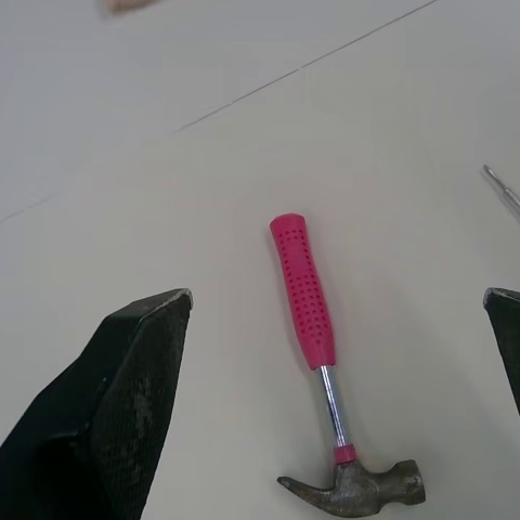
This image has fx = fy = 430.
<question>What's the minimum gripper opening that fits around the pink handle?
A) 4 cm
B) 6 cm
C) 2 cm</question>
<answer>C)</answer>
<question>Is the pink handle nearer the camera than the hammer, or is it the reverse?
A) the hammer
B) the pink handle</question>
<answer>A)</answer>
